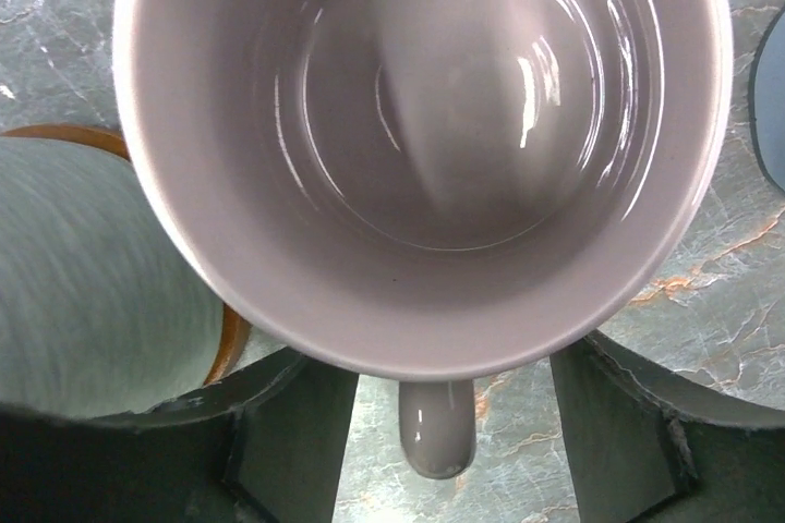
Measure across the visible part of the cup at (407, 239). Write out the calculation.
Physical size ≈ 8.0 cm
Edge pixels: (172, 239), (678, 239)
Size in pixels = 678 - 172 = 506 px
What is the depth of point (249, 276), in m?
0.079
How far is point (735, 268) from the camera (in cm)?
16.3
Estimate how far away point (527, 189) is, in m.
0.125
